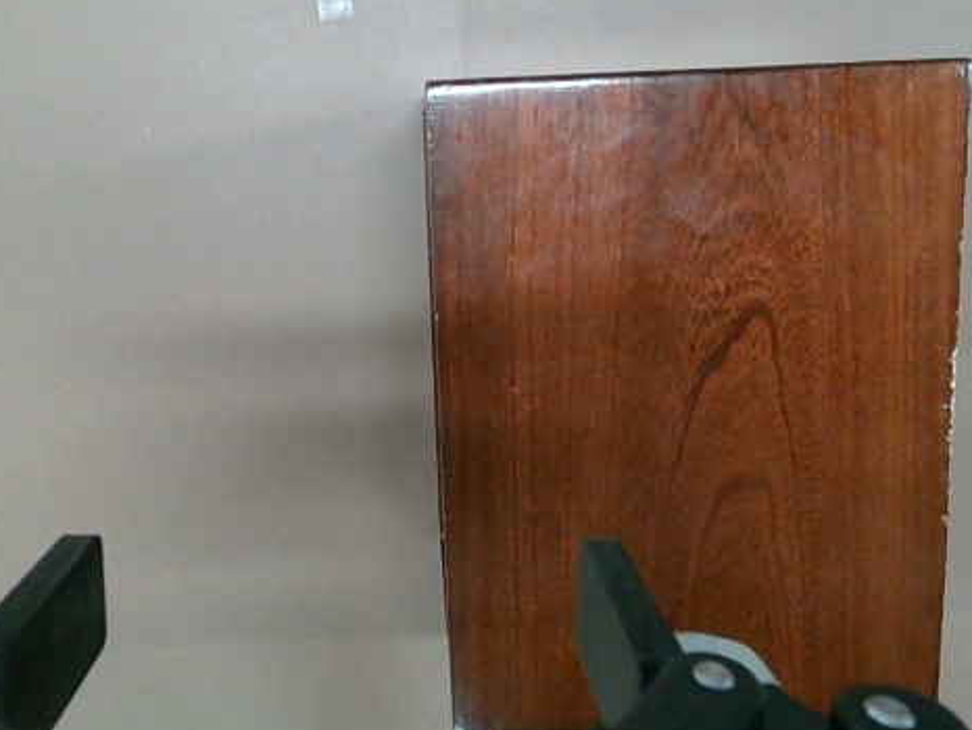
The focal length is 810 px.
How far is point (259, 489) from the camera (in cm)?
62.9
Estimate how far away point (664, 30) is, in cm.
57.7
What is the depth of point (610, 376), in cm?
39.8
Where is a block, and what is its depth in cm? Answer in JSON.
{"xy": [695, 265], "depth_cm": 39.0}
